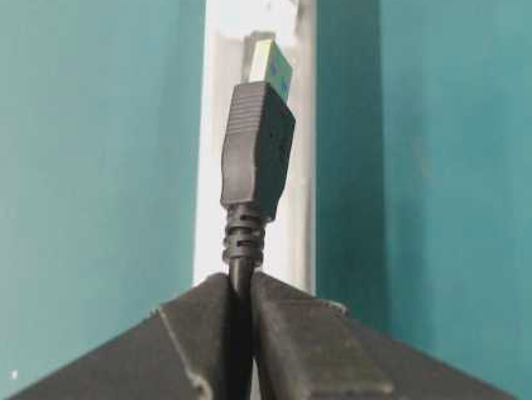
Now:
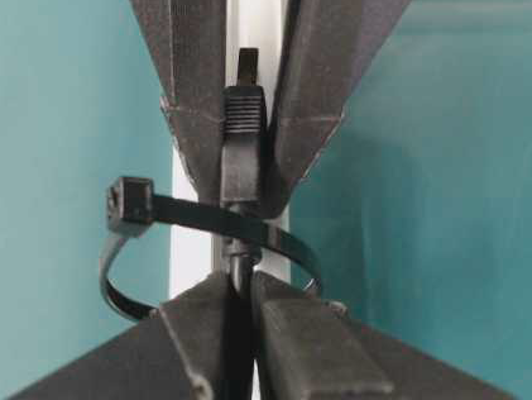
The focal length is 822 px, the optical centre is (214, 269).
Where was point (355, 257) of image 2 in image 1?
out of view
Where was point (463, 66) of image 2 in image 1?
out of view
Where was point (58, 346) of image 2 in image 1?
[107, 58]
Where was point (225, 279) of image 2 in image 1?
on the gripper
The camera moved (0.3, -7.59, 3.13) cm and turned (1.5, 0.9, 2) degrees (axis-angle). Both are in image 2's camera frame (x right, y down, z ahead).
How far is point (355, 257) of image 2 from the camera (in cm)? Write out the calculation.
Same point in image 1: out of view, so can't triangulate
Depth by eye ≈ 22.2 cm
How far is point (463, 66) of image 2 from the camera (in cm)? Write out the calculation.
Same point in image 1: out of view, so can't triangulate
Depth by eye ≈ 24.0 cm
